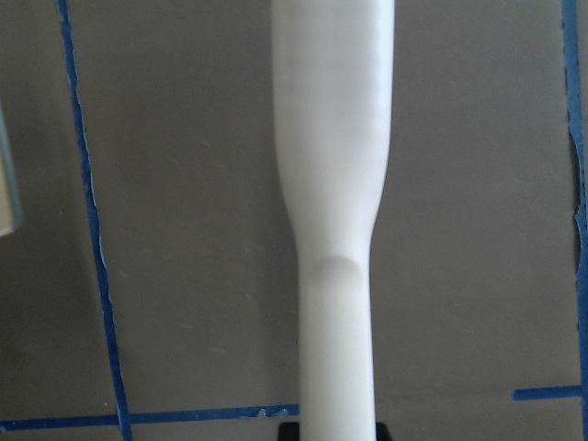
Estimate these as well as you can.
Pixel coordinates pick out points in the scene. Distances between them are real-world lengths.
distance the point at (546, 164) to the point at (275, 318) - 250 millimeters
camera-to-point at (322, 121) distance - 125 millimeters
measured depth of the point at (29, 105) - 365 millimeters
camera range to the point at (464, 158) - 336 millimeters
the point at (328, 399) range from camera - 117 millimeters
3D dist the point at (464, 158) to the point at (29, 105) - 367 millimeters
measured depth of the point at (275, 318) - 365 millimeters
